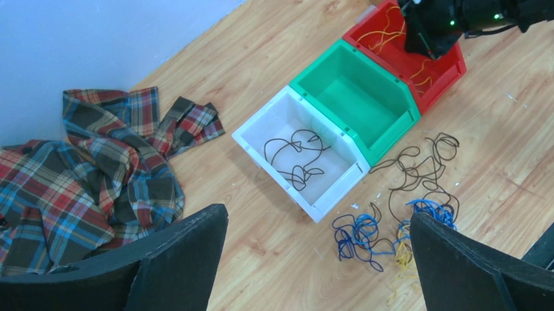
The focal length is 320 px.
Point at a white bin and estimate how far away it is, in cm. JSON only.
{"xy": [288, 115], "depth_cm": 54.7}
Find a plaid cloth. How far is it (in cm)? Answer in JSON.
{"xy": [92, 195], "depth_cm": 50.9}
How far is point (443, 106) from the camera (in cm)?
55.4
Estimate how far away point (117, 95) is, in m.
0.603
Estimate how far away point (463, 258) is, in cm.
9.4
